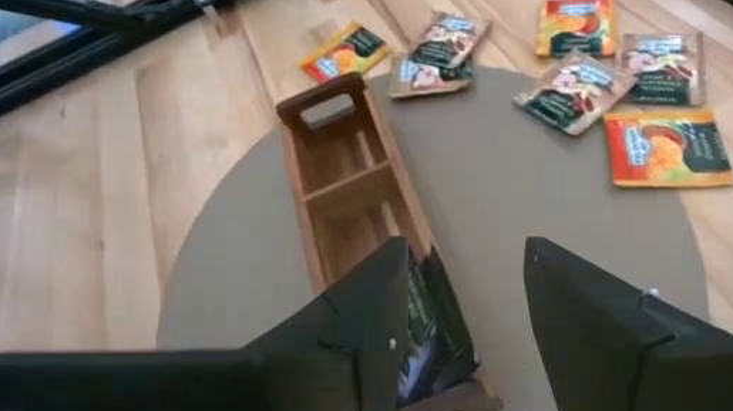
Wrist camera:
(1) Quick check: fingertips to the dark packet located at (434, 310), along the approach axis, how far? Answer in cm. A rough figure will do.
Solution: 9 centimeters
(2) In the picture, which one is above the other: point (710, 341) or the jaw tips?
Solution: the jaw tips
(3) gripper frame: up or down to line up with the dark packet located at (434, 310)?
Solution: down
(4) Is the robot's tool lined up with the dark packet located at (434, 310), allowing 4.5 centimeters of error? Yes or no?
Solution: no
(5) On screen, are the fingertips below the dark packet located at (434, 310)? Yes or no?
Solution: no
